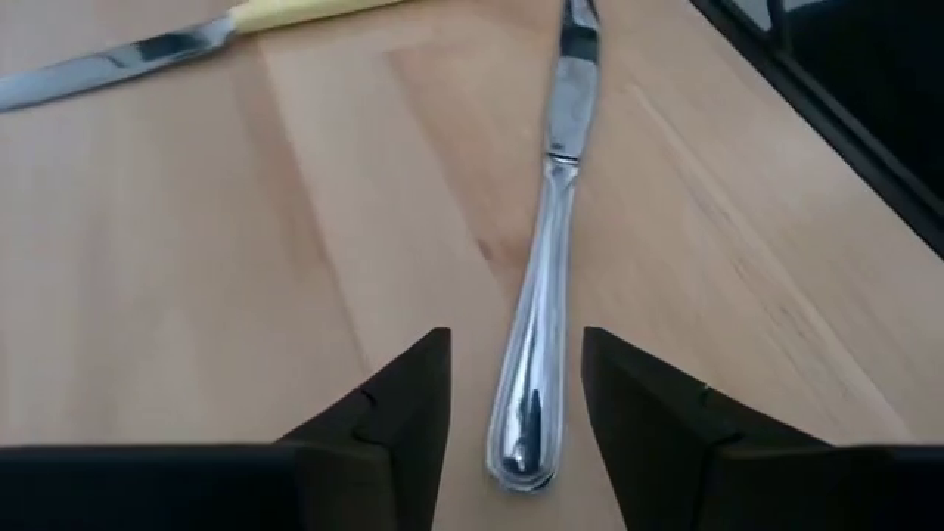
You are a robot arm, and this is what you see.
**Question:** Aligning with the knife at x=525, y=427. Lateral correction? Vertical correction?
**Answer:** right 3 millimeters; down 29 millimeters

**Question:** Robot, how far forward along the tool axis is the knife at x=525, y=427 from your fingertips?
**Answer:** about 11 millimeters

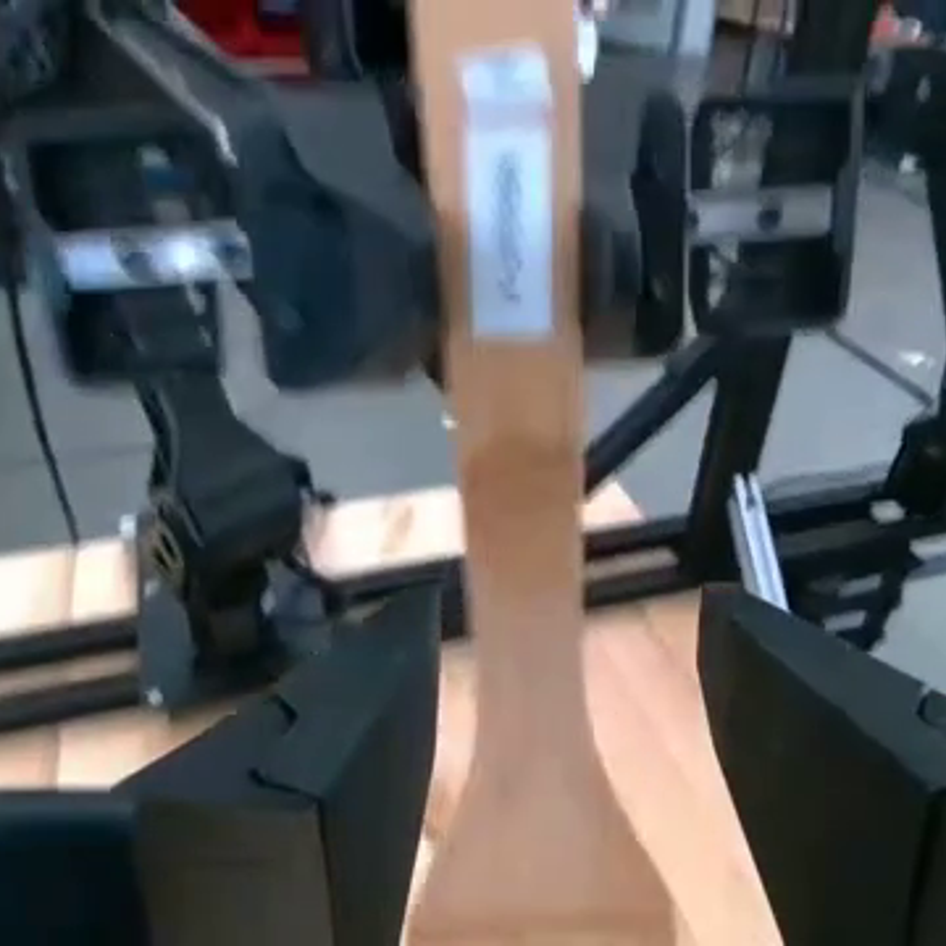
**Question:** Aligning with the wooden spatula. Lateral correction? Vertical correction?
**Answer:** left 1 millimeter; down 67 millimeters

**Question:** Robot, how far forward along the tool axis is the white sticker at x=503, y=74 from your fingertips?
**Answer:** about 29 millimeters

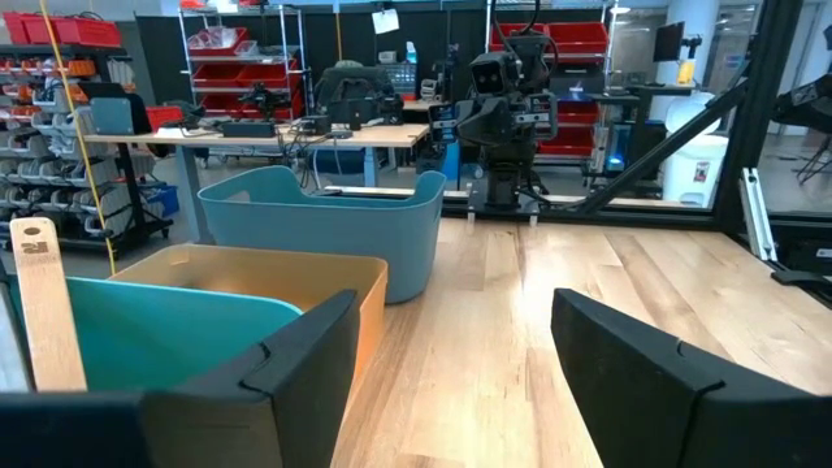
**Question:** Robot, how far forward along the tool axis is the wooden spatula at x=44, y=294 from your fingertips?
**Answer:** about 127 millimeters

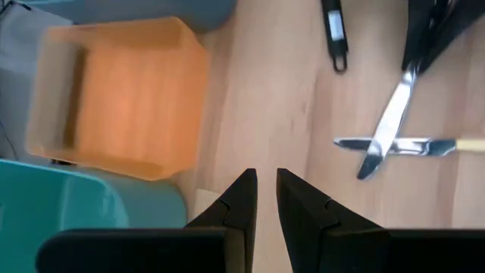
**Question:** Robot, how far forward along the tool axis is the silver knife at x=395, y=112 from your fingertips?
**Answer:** about 147 millimeters

